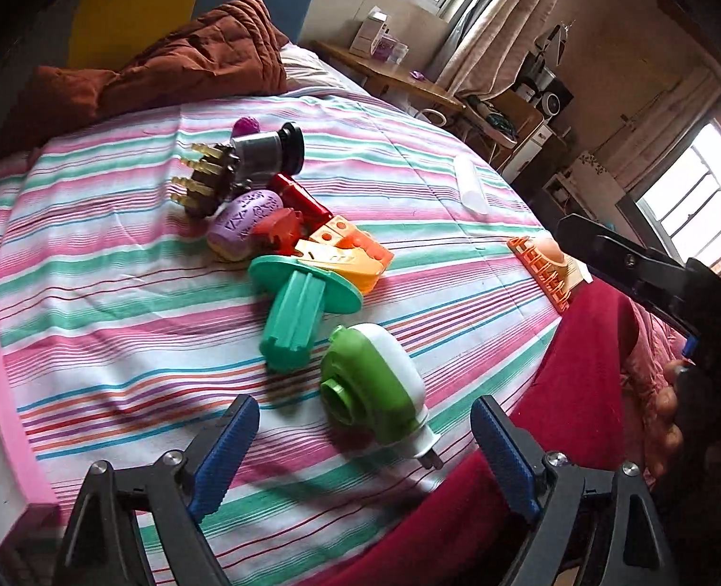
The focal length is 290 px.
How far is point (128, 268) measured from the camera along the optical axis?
0.16 meters

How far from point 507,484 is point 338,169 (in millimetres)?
337

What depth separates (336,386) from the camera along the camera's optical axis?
141mm

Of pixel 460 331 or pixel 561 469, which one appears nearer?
pixel 561 469

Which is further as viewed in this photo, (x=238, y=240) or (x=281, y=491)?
(x=238, y=240)

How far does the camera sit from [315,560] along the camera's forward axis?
107 millimetres

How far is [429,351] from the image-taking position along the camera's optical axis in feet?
0.73

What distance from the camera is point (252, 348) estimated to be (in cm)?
16.9

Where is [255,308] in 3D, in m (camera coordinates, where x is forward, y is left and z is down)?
(0.185, 0.070, 0.010)

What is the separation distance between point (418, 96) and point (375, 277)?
0.98 metres

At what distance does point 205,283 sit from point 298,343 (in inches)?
3.38

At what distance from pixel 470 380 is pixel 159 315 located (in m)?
0.23

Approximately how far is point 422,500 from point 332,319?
0.452 ft

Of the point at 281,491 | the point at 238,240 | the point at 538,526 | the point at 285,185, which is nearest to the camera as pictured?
the point at 538,526

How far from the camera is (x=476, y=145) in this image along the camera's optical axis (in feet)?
5.60

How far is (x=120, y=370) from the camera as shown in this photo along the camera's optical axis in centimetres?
12.0

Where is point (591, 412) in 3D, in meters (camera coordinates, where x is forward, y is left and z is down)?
(0.117, -0.132, 0.065)

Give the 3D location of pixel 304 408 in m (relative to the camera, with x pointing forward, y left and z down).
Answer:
(0.158, 0.033, 0.067)

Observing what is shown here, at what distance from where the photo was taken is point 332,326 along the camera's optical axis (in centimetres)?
20.1

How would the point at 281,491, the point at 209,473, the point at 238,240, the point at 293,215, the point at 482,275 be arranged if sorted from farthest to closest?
the point at 482,275 > the point at 293,215 > the point at 238,240 > the point at 281,491 > the point at 209,473

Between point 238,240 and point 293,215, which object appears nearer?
point 238,240

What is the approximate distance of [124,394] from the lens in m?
0.11
